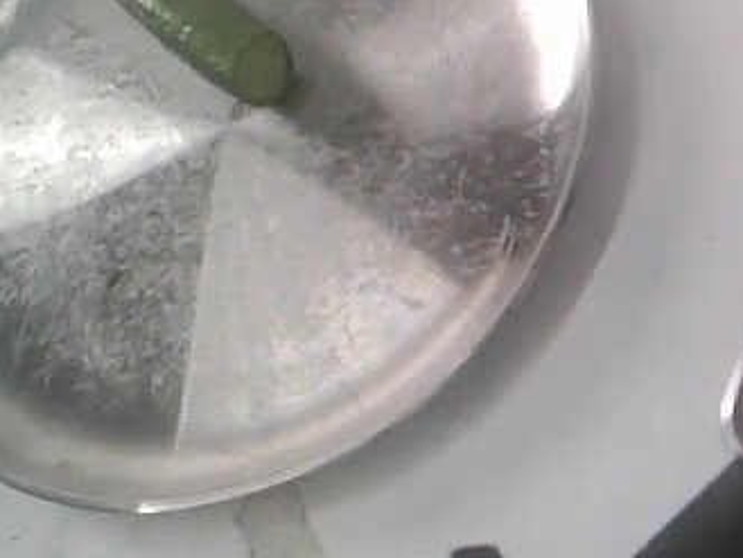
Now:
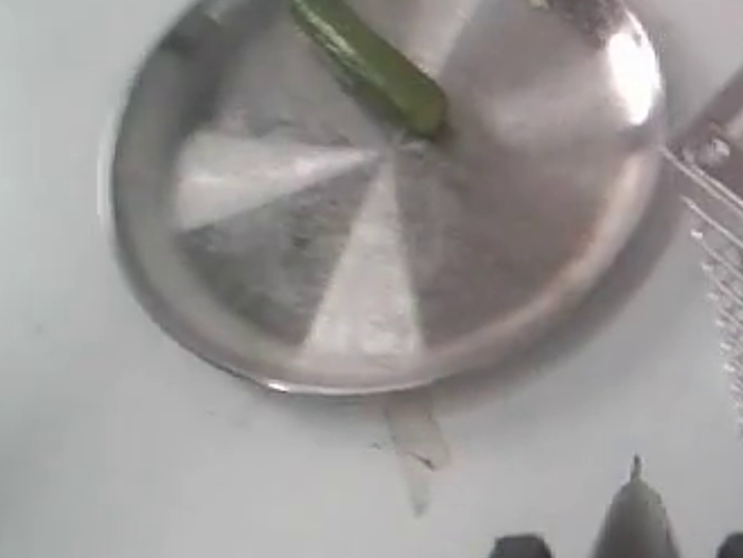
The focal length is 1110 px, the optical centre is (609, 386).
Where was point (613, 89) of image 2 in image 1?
out of view
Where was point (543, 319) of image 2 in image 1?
[446, 365]
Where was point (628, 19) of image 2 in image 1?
out of view
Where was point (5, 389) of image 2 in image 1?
out of view
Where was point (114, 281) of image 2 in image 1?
out of view
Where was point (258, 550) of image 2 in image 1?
out of view
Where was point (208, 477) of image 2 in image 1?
out of view
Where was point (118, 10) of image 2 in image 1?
out of view
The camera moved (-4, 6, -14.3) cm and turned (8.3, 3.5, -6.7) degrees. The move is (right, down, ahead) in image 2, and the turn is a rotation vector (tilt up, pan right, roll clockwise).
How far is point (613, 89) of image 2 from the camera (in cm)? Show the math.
In image 1: out of view, so can't triangulate
Depth ≈ 50.5 cm
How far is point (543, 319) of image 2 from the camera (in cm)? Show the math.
In image 1: (446, 365)
Lens distortion: small
Corrected for the turn = (446, 365) rotated by (-8.3, -3.5, 6.7) degrees = (369, 504)
Shift in y = 504 − 319 = 185 px
Pixels from centre = 504 − 386 = 118 px
Depth = (focal length × move down − pixels from centre × move ahead) ÷ shift = (1110 × 6 − 118 × (-14.3)) ÷ 185 = (6660 − (-1687.4)) ÷ 185 = 8347.4 ÷ 185 = 45.1 cm
